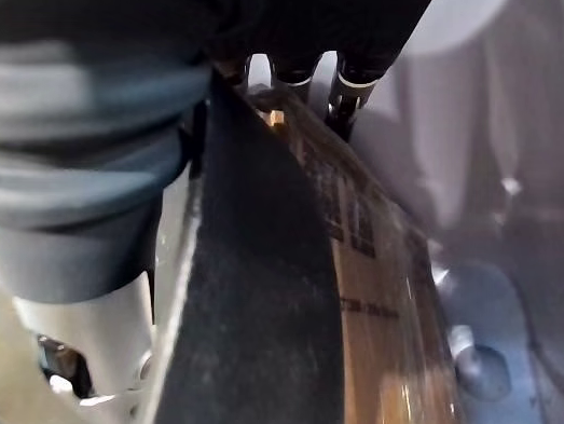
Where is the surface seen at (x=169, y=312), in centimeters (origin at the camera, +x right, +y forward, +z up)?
(-1.6, 4.7, -1.4)

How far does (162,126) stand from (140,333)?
47 millimetres

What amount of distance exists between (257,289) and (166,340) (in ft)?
0.061

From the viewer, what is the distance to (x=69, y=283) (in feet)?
0.200

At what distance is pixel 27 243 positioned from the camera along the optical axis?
55 millimetres

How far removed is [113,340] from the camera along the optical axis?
7.2 centimetres

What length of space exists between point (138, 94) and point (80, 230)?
0.081 feet

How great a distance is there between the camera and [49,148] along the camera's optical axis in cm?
4.7

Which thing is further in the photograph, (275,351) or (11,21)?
(275,351)

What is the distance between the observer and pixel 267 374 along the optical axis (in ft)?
0.186

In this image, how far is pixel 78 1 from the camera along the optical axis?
0.039 metres

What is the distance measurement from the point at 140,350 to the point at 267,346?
36mm

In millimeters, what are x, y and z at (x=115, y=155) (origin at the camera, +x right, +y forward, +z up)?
(-26, 53, 9)

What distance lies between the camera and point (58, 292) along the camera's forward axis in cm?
6.2

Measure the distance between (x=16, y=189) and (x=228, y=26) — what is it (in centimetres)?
4.5

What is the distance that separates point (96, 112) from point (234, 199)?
26 mm

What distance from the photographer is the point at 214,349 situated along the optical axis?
0.164ft

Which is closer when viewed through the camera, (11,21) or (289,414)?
(11,21)

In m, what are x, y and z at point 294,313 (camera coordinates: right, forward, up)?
(0.002, 0.066, -0.020)

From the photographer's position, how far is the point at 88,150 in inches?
1.98
